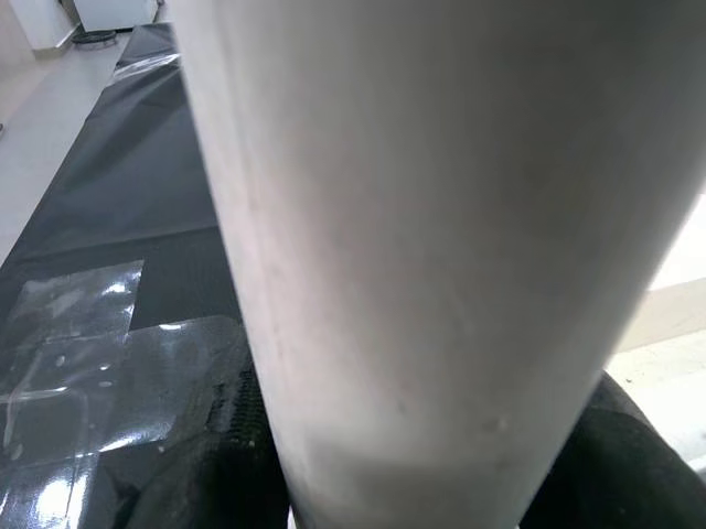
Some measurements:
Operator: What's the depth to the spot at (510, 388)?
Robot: Depth: 2.1 in.
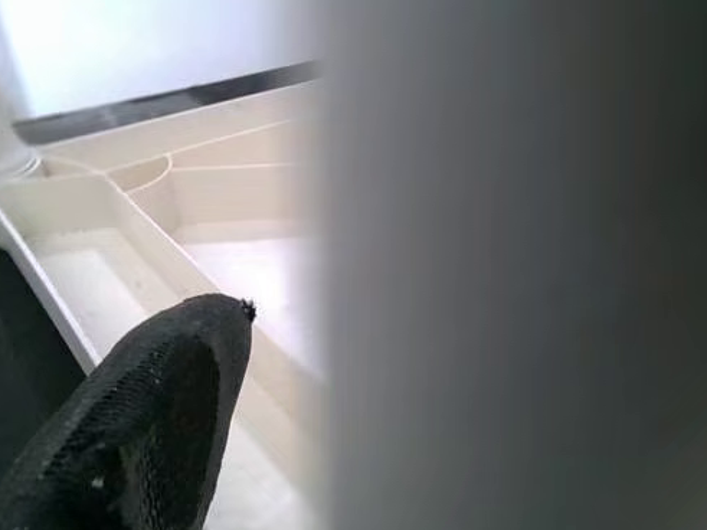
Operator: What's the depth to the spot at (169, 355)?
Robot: Depth: 3.0 in.
